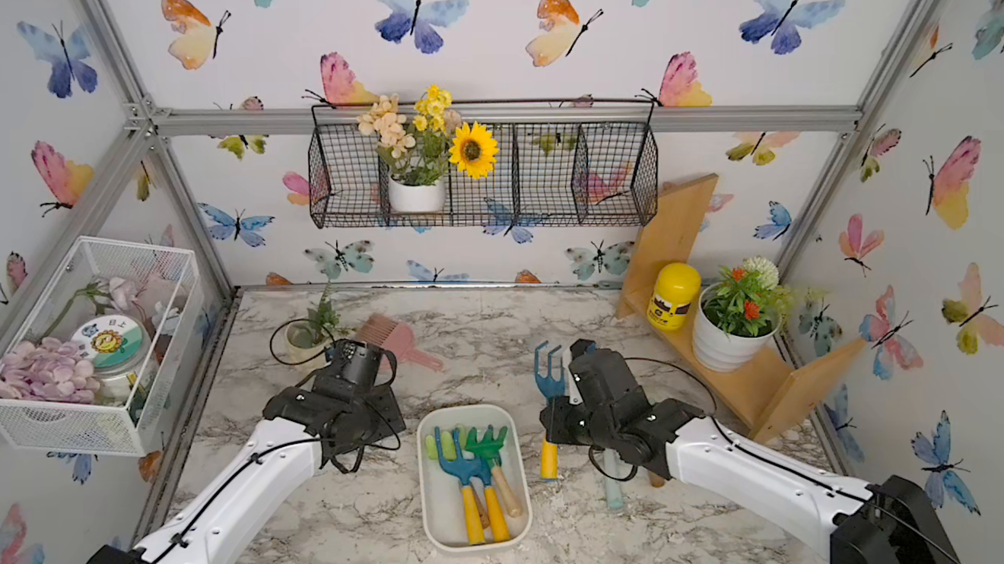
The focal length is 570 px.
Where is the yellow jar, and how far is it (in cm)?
(678, 283), 99.5 cm
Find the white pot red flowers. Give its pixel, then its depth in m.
(738, 312), 0.885 m
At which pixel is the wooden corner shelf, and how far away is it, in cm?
(760, 393), 96.6 cm
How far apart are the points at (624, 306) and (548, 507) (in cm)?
44.2
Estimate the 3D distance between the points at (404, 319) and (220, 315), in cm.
41.7
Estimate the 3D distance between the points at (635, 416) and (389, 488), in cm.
45.5
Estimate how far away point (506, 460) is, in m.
0.973
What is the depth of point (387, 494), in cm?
94.2
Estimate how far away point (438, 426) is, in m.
0.968
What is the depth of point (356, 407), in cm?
68.2
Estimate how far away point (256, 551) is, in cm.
88.0
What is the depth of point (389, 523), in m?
0.909
